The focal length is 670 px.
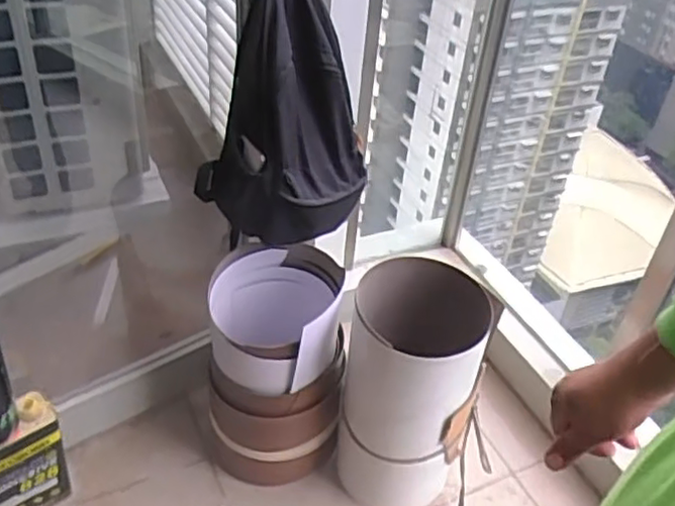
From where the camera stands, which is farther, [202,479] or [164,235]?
[164,235]

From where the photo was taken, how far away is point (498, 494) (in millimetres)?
1419

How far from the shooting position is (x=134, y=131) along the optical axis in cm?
150.6

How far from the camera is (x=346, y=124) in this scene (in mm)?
1209

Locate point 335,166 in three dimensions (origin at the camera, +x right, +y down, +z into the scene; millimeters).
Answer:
(-3, -157, 1206)

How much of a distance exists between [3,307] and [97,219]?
295 millimetres

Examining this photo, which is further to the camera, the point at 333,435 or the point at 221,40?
the point at 221,40

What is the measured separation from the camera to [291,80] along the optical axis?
1.11 metres

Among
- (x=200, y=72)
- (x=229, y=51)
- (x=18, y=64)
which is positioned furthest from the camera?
(x=200, y=72)

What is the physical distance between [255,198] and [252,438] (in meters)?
0.49

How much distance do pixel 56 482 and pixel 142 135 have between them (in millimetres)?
761

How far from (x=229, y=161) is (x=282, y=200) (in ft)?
0.46

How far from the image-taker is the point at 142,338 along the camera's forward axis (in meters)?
1.69

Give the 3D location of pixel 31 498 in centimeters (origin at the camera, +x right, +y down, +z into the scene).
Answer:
(-57.6, 46.2, 127.8)

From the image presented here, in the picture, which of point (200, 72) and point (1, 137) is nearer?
point (1, 137)

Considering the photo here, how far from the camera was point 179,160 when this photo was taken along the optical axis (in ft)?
5.45

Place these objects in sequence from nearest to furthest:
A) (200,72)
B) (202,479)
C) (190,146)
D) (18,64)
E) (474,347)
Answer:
(474,347), (18,64), (202,479), (190,146), (200,72)

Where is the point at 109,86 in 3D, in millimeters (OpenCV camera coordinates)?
(-850, -622, 2493)

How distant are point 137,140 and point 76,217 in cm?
22.1

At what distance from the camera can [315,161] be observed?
3.844 ft

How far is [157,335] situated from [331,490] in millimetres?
601

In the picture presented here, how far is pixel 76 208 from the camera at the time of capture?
1.50 meters

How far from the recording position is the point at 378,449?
1.26 metres
